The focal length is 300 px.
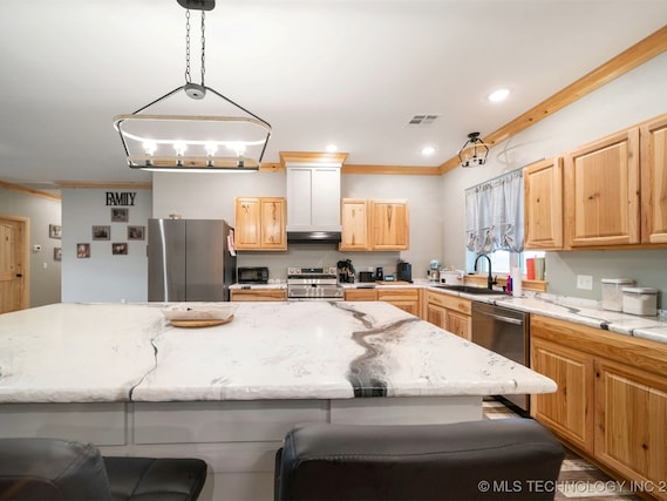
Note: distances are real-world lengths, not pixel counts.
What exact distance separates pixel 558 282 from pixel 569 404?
117cm

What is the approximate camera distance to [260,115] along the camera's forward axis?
113 inches

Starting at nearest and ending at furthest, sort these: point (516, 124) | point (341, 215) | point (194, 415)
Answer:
point (194, 415), point (516, 124), point (341, 215)

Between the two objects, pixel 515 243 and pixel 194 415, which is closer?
pixel 194 415

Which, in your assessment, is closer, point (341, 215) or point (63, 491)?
point (63, 491)

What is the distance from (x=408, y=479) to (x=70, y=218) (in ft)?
22.3

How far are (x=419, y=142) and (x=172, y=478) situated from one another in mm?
3811

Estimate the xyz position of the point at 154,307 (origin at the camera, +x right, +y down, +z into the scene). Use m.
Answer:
(-1.19, 0.38, 1.90)

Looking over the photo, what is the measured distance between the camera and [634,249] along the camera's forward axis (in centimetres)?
216

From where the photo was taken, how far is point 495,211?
3.58 m

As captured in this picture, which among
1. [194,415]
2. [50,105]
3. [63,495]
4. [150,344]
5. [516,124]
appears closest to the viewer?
[63,495]

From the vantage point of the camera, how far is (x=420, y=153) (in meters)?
4.12

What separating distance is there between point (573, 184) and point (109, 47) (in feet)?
11.0

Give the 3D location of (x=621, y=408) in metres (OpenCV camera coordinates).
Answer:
(1.53, 0.84, 1.68)

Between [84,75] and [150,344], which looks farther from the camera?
[84,75]

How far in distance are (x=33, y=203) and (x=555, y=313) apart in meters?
8.71

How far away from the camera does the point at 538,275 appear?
9.92 ft

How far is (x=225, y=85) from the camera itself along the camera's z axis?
92.8 inches

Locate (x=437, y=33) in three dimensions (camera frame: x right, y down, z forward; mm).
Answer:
(645, -1355, 1905)

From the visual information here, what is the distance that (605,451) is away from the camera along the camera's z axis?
178 centimetres

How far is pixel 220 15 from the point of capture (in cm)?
170

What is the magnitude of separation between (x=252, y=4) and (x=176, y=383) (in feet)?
6.31

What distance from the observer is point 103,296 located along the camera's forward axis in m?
5.18
